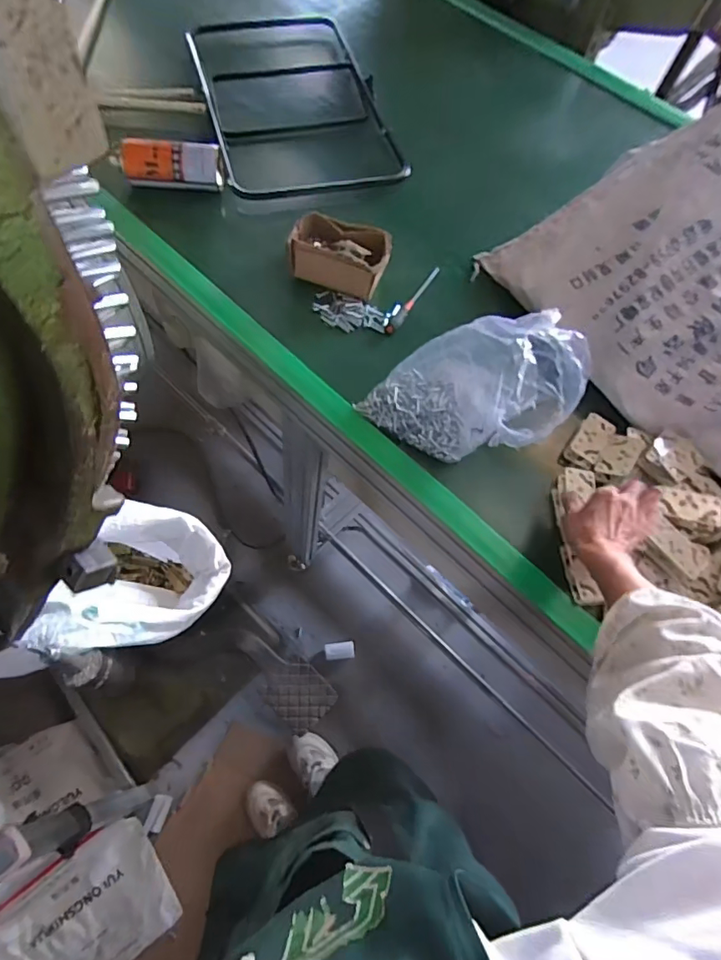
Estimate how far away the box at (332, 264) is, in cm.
80.5
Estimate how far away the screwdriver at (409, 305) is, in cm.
82.5
